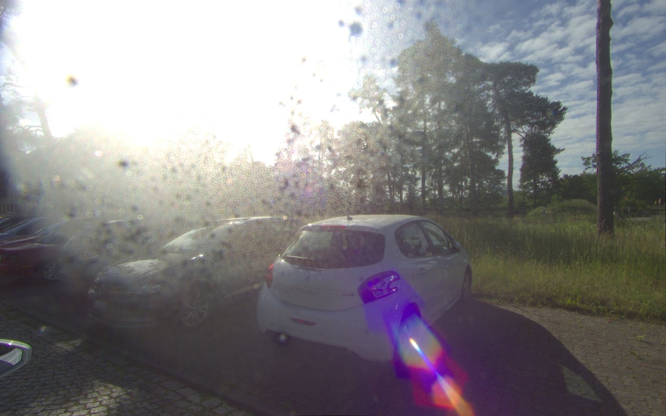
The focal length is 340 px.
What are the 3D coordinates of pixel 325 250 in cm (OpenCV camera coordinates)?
(-8, 36, 351)

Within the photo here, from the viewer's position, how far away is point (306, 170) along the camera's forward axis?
6479cm

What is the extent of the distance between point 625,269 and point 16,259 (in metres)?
12.3

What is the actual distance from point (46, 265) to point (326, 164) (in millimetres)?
51500

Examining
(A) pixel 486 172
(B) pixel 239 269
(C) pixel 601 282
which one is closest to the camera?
(B) pixel 239 269

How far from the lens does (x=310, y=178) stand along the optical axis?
6329 centimetres

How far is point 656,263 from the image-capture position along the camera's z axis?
20.6ft

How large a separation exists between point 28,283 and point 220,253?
5974 millimetres

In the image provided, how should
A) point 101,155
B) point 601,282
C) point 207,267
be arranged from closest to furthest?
point 207,267, point 601,282, point 101,155

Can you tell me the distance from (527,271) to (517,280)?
0.64 metres

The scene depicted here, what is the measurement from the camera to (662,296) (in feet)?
17.1

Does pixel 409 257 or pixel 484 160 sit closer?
pixel 409 257

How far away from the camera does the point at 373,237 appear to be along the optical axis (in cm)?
340

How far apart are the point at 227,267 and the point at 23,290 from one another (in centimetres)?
534

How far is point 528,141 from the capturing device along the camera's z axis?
41.1 m

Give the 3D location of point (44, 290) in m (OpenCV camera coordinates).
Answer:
(-5.94, 1.51, 7.01)

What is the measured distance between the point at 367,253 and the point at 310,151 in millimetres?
62595

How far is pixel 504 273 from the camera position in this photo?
6.67 m

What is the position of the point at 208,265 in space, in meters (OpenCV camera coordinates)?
(-1.75, 0.68, 4.77)

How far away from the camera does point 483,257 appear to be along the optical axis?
7905 millimetres

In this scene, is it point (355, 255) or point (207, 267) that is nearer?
point (355, 255)

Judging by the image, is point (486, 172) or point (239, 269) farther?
point (486, 172)

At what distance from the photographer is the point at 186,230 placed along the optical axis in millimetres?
6097
